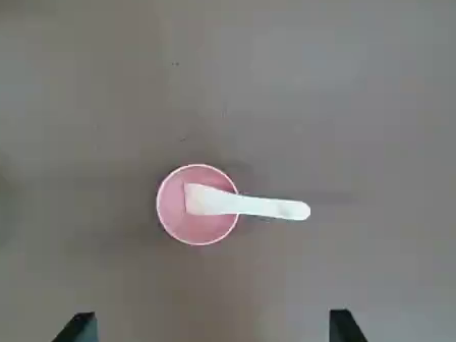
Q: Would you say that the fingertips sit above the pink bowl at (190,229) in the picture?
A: No.
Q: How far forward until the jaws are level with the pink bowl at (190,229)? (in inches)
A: Approximately 17.0 inches.
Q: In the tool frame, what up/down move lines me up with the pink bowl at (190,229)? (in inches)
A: Down: 3.0 inches.
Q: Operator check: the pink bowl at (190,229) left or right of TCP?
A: Left.
